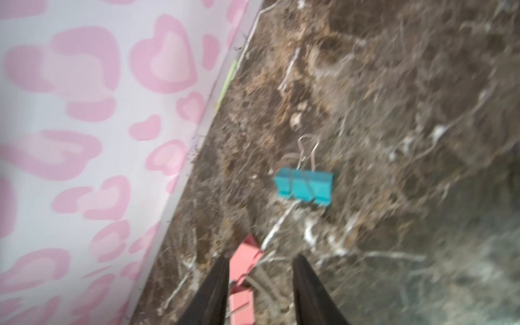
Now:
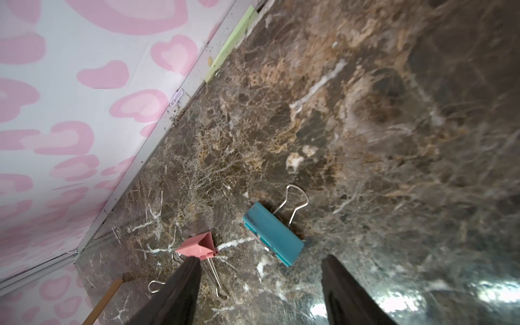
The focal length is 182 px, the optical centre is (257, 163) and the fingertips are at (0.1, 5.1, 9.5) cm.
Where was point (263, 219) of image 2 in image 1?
[292, 176]
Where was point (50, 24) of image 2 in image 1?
[121, 90]
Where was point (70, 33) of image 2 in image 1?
[130, 95]
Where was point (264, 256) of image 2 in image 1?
[307, 219]
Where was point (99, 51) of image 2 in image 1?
[145, 107]
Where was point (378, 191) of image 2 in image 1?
[358, 99]
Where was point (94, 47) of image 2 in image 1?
[142, 105]
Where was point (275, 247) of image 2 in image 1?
[312, 192]
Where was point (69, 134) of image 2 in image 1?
[112, 192]
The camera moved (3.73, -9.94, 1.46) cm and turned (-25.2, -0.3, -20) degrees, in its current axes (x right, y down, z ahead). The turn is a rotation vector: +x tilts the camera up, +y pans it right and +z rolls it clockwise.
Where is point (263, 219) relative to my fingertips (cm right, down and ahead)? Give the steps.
In image 1: (292, 176)
Lens distortion: small
Without the rotation = (292, 176) rotated by (25.2, 0.3, 20) degrees = (302, 107)
Shift in y = 107 - 219 = -112 px
Pixels from centre = 107 - 163 = -56 px
Depth = (focal length · move down - pixels from centre · move ahead) / shift = (182 · (-9.94) - (-56) · 1.46) / (-112) = (-1809.08 - (-81.76)) / (-112) = -1727.32 / (-112) = 15.4 cm
Right of the camera ≈ 0.5 cm
Down from the camera ≈ 4.4 cm
From the fingertips = (right, down, depth) - fingertips = (0.5, 4.4, 15.4) - (0.1, 5.1, 9.5) = (0.4, -0.7, 5.9) cm
Between the fingers? no
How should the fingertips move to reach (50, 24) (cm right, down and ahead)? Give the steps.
In image 1: (121, 90)
Lens distortion: small
Without the rotation = (121, 90) rotated by (25.2, 0.3, 20) degrees = (127, -103)
Shift in y = -103 - 24 = -127 px
Pixels from centre = -103 - 163 = -266 px
Depth = (focal length · move down - pixels from centre · move ahead) / shift = (182 · (-9.94) - (-266) · 1.46) / (-127) = (-1809.08 - (-388.36)) / (-127) = -1420.72 / (-127) = 11.2 cm
Right of the camera ≈ -12.8 cm
Down from the camera ≈ -8.0 cm
From the fingertips = (right, down, depth) - fingertips = (-12.8, -8.0, 11.2) - (0.1, 5.1, 9.5) = (-12.9, -13.1, 1.7) cm
Between the fingers? no
